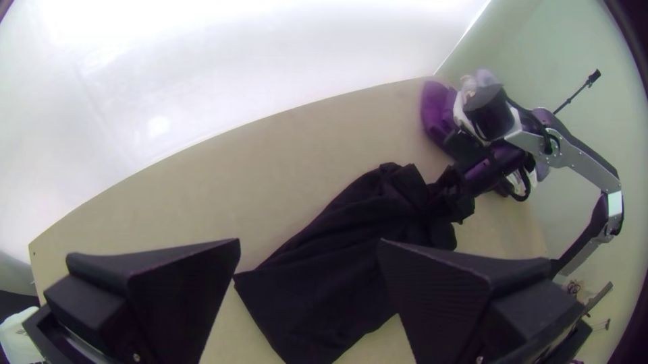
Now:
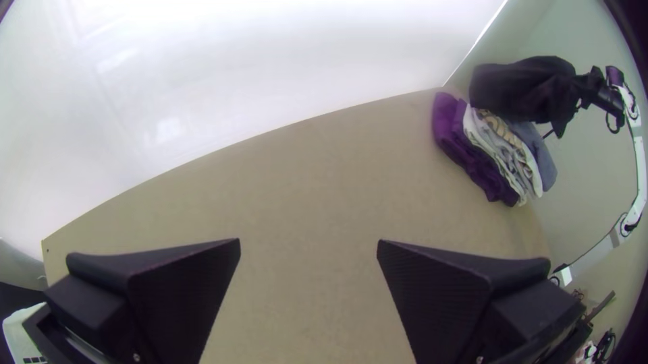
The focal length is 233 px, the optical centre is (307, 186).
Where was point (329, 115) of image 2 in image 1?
[313, 105]
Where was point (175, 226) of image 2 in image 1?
[156, 224]
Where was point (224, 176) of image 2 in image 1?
[205, 170]
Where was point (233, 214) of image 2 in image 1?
[215, 210]
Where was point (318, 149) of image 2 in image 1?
[303, 140]
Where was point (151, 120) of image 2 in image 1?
[132, 116]
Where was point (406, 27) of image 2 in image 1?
[393, 15]
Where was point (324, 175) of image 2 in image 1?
[309, 167]
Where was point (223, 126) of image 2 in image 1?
[206, 119]
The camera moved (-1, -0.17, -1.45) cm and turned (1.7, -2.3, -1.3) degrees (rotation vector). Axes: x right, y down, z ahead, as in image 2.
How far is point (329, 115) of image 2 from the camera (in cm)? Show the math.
Same point in image 1: (313, 105)
Lens distortion: small
With the camera's turn undone = (313, 105) rotated by (-1.7, 2.3, 1.3) degrees = (324, 113)
Parallax in x = 324 - 329 = -5 px, too small to triangulate
Depth by eye ≈ 44.4 cm
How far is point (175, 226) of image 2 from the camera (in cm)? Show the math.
Same point in image 1: (156, 224)
Lens distortion: too large to triangulate
Depth by eye ≈ 30.0 cm
